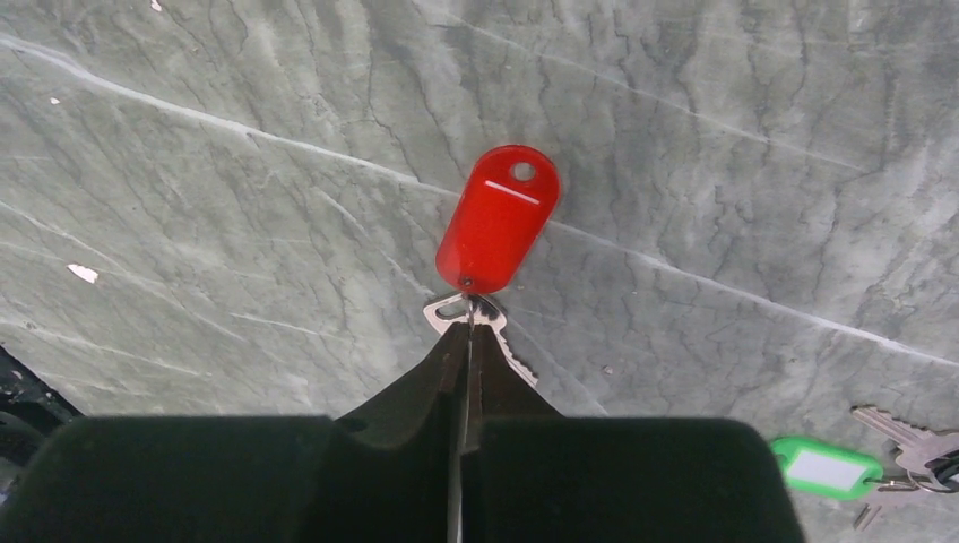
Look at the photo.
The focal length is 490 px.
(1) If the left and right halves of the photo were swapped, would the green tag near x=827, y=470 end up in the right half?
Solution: no
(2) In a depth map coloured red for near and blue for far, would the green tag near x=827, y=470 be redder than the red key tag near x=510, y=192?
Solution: no
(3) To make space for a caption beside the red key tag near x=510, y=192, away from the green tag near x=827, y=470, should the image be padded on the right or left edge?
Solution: left
